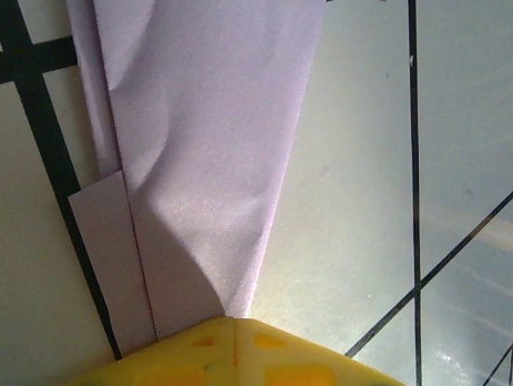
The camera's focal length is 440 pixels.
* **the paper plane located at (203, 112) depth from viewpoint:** 0.076 m
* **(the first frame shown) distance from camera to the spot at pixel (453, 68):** 0.141 m
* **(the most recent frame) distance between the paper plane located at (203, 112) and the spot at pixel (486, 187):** 0.146 m
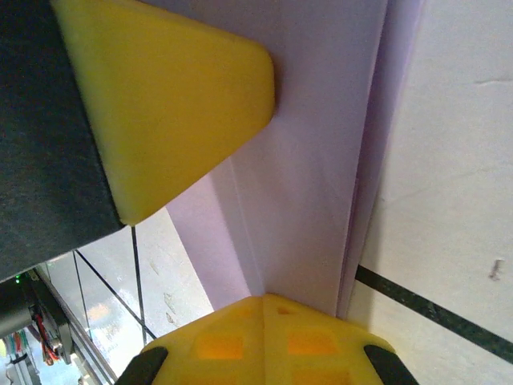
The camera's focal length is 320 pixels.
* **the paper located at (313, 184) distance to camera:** 0.071 m
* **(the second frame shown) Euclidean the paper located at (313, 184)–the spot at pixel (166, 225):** 0.072 m
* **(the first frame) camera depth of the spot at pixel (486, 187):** 0.181 m
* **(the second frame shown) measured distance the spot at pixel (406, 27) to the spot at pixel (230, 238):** 0.069 m
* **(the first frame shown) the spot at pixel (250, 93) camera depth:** 0.083 m
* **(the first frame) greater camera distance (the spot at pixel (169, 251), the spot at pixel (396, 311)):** the spot at pixel (396, 311)
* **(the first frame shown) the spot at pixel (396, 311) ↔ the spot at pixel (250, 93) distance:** 0.100 m
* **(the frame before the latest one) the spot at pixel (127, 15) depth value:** 0.064 m
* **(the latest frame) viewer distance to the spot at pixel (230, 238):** 0.097 m
